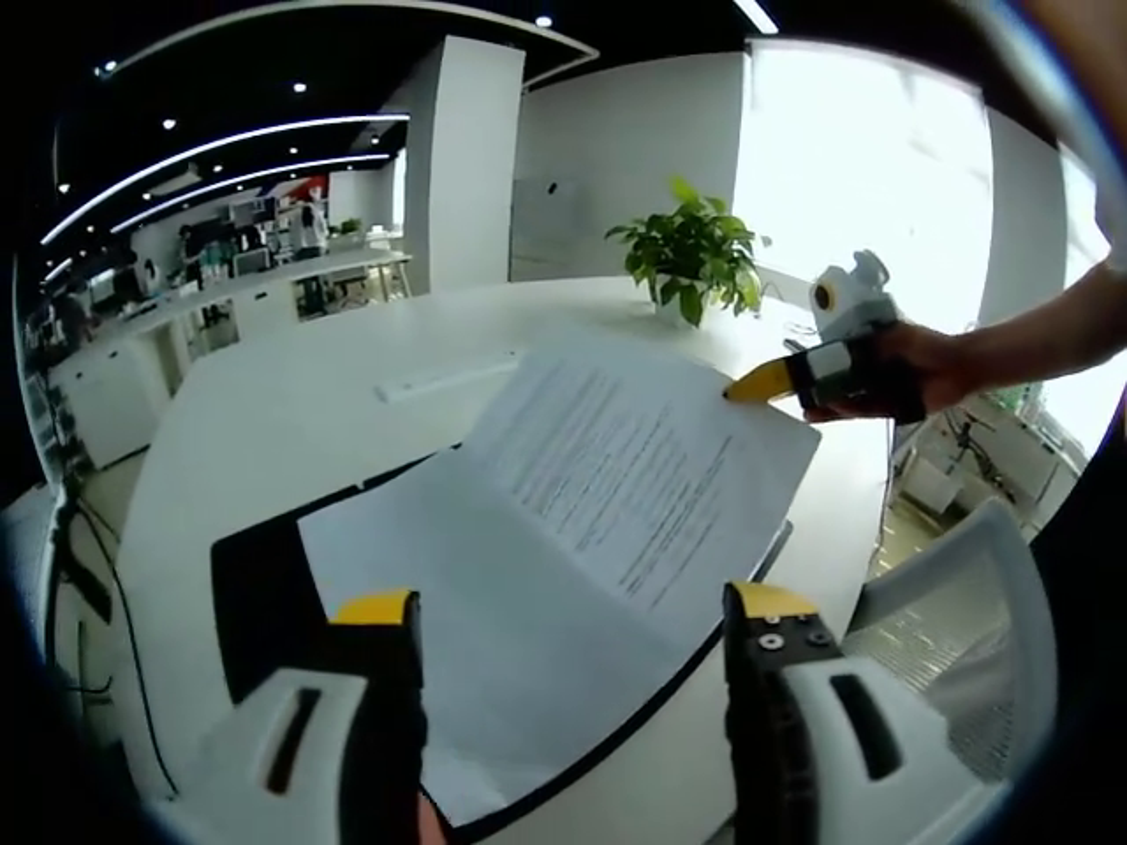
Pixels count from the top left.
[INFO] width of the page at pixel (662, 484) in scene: 0.177 m
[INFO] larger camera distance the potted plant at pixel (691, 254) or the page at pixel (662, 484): The potted plant
